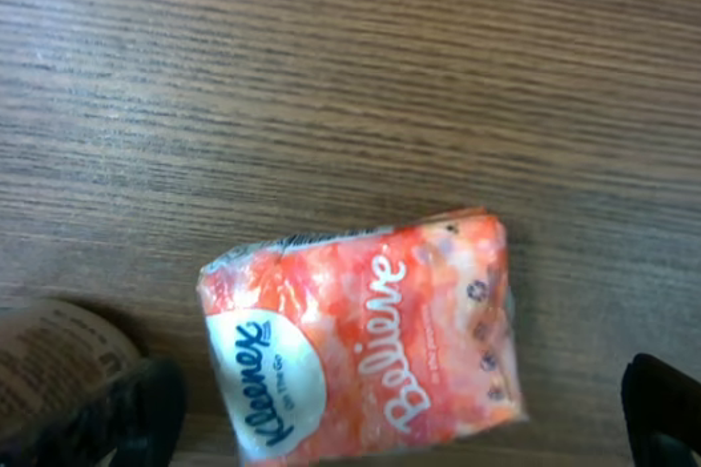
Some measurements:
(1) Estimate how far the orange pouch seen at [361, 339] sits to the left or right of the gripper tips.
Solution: left: 0.9cm
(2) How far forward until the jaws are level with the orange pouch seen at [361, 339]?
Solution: 0.6cm
